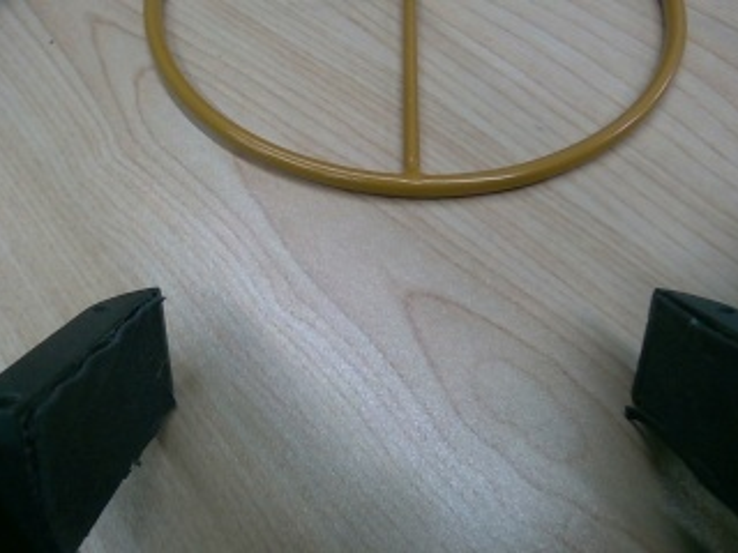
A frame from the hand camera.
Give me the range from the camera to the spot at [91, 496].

Depth: 62 millimetres.

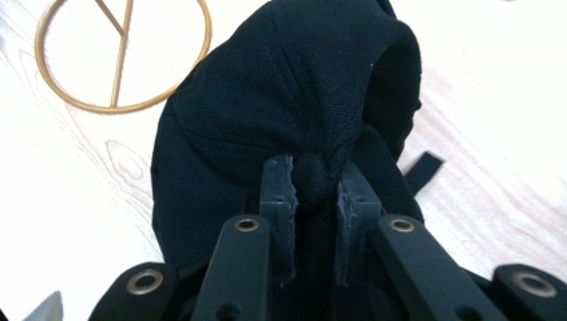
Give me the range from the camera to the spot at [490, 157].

Depth: 241 millimetres.

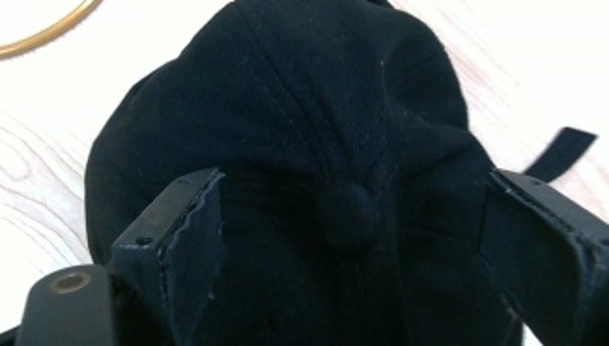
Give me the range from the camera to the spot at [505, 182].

Depth: 88 millimetres.

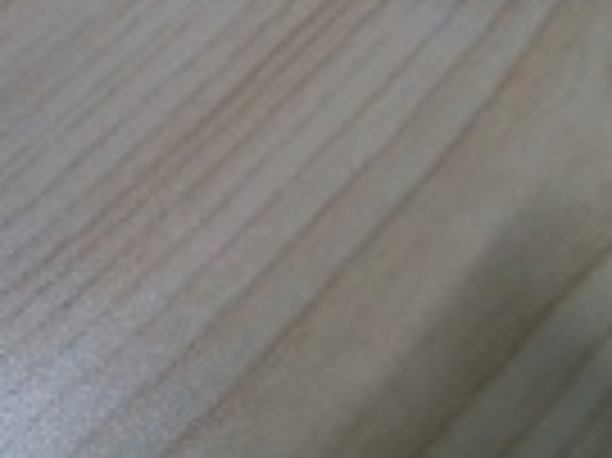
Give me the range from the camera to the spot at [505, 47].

Depth: 123 millimetres.

